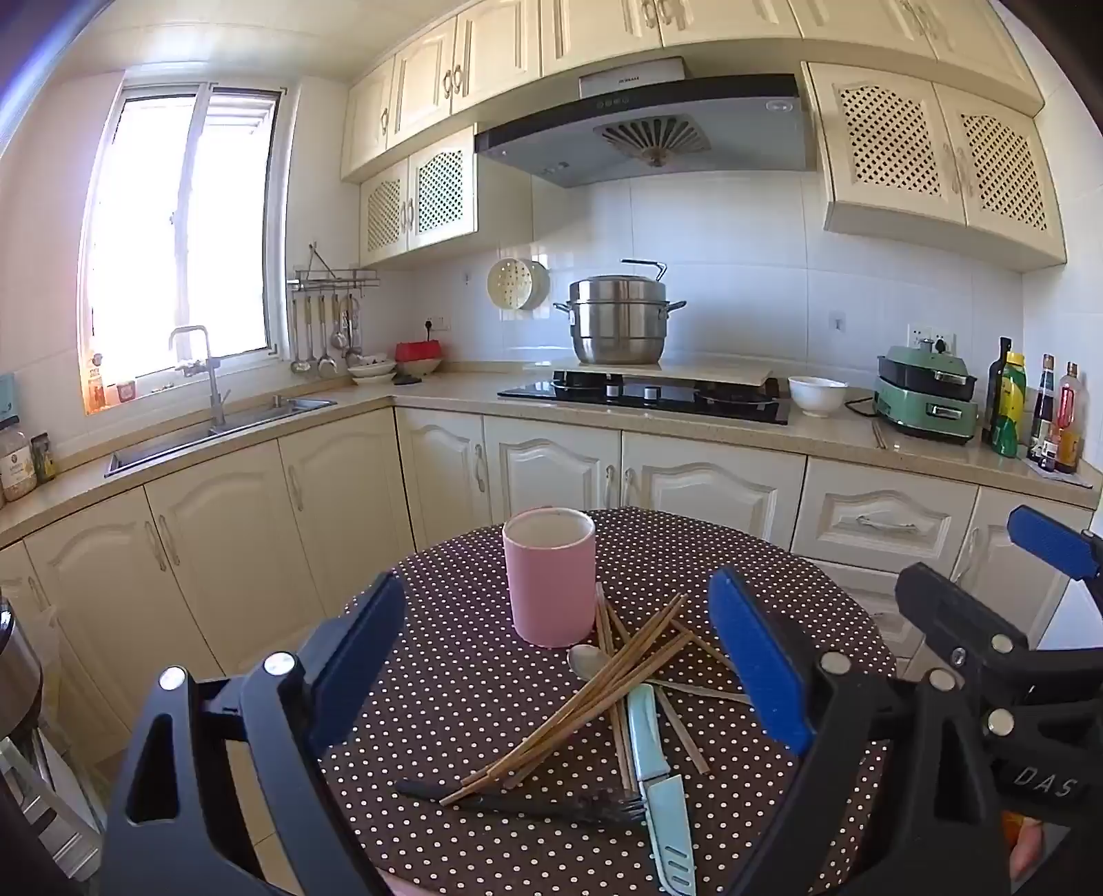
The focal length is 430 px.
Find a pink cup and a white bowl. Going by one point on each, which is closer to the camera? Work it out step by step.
Pink cup: pixel (549, 575), depth ≈ 34.2 cm
White bowl: pixel (816, 394), depth ≈ 81.6 cm
Depths: 34.2 < 81.6
Closer to the camera: pink cup
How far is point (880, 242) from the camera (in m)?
0.864
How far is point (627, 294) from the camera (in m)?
1.044
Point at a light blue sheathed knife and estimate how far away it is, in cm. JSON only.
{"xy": [658, 779], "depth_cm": 22.0}
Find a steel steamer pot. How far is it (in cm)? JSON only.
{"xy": [616, 320], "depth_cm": 107.0}
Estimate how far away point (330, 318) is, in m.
1.591
